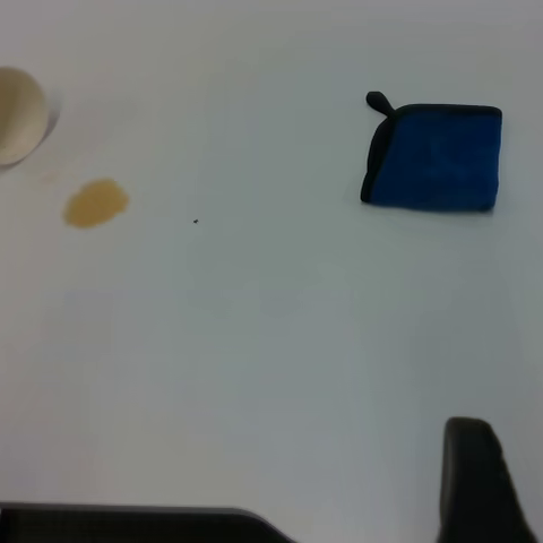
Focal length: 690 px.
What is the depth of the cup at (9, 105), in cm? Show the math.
Actual span: about 8.8 cm
Opposite edges: (9, 67), (9, 163)
Span in the image = 163 - 67 = 96 px
Depth = focal length * actual span / span in the image = 690 * 8.8 / 96 = 63.3 cm
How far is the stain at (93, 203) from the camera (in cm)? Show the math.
Actual span: about 5.6 cm
Opposite edges: (65, 218), (123, 189)
Span in the image = sqrt((123 - 65)^2 + (218 - 189)^2) = 65 px
Depth = focal length * actual span / span in the image = 690 * 5.6 / 65 = 59.4 cm
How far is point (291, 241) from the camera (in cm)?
58.1
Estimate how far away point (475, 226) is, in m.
0.576
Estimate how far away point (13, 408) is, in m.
0.517
